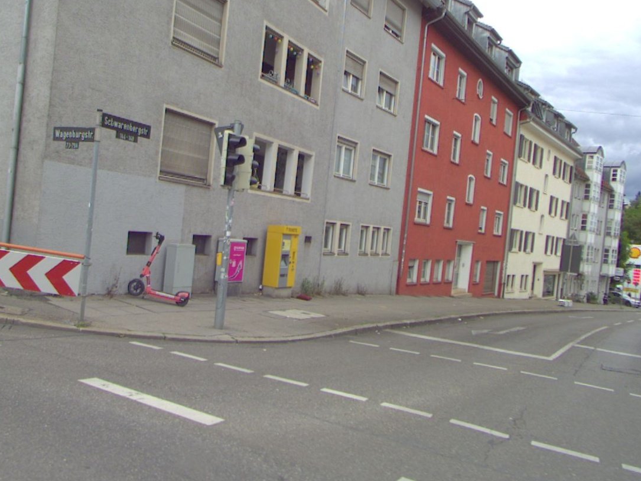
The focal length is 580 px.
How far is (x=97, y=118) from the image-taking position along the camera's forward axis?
32.2ft

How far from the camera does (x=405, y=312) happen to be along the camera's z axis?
704 inches

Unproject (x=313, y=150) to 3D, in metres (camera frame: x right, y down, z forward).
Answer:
(-0.24, -2.55, 17.22)

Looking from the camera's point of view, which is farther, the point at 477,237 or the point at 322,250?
the point at 477,237

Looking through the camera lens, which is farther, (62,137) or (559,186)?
(559,186)

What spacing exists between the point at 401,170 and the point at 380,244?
10.2ft

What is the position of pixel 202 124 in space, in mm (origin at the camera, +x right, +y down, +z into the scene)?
(-2603, -2459, 12644)

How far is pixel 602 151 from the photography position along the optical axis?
56870mm

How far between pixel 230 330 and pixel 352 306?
805cm

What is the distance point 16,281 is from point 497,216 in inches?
1295

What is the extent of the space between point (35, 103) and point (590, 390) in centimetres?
948

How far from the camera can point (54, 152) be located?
29.6 ft

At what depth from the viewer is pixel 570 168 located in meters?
52.2

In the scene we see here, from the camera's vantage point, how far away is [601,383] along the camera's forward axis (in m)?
9.93

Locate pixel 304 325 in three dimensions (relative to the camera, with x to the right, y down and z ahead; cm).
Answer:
(-34, 161, 1161)

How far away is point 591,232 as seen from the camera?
56.6 metres

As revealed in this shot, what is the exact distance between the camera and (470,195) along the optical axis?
105 ft

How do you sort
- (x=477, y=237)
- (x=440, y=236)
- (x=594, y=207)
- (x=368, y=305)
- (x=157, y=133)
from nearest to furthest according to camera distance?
1. (x=157, y=133)
2. (x=368, y=305)
3. (x=440, y=236)
4. (x=477, y=237)
5. (x=594, y=207)

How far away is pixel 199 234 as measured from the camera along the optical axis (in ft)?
41.9

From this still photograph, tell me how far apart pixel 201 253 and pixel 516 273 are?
32.6 meters

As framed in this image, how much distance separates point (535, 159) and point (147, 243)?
120 feet

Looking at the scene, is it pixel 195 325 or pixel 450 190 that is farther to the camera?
pixel 450 190

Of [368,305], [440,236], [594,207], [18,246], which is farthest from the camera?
[594,207]
